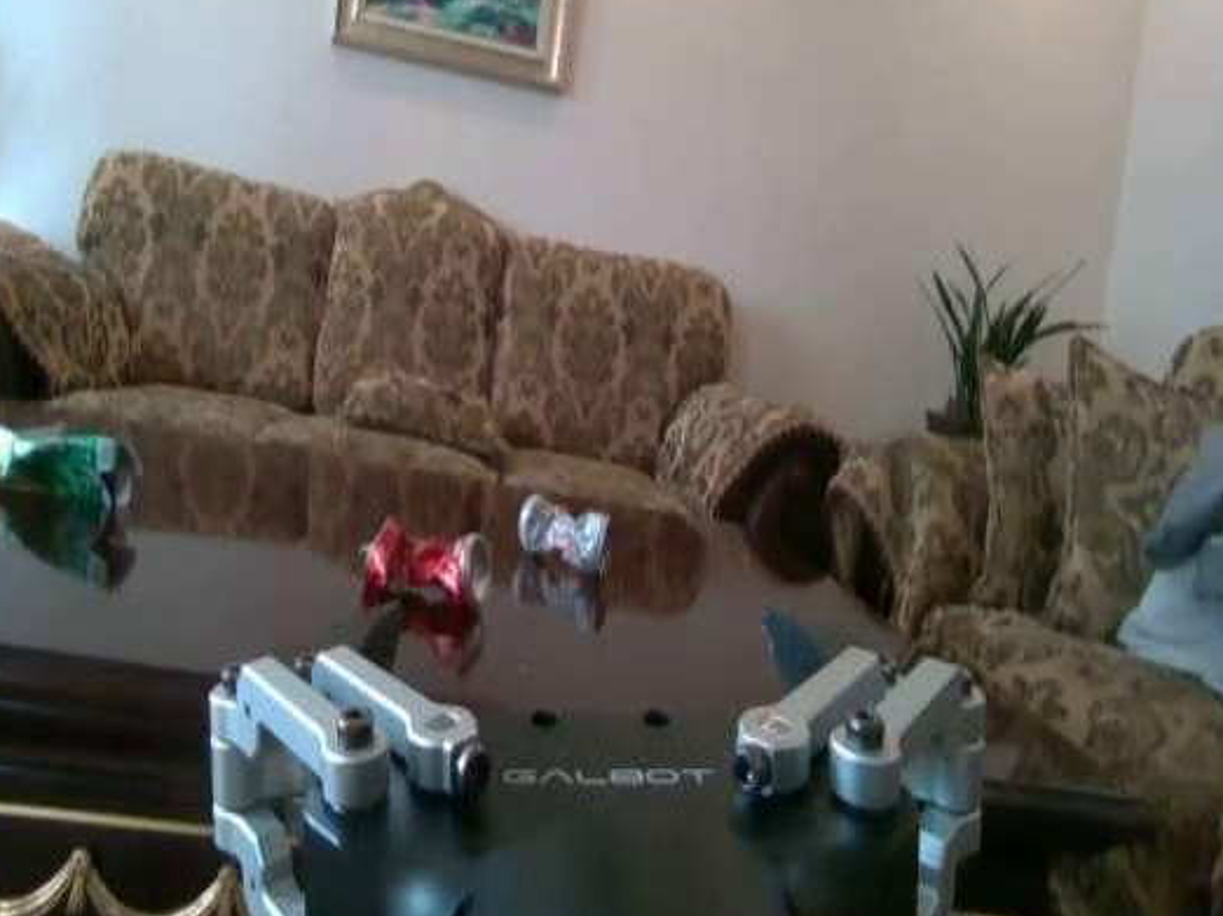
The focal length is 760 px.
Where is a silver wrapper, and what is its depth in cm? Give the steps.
Pixel: (549, 528)
Edges: (519, 521), (605, 545)
Apparent span = sqrt((605 - 519)^2 + (545 - 521)^2) = 89 px
Actual span ≈ 11.5 cm
Depth = focal length * actual span / apparent span = 760 * 11.5 / 89 = 98.2 cm
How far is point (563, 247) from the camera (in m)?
2.49
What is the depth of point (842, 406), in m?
2.87
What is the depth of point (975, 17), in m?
2.87
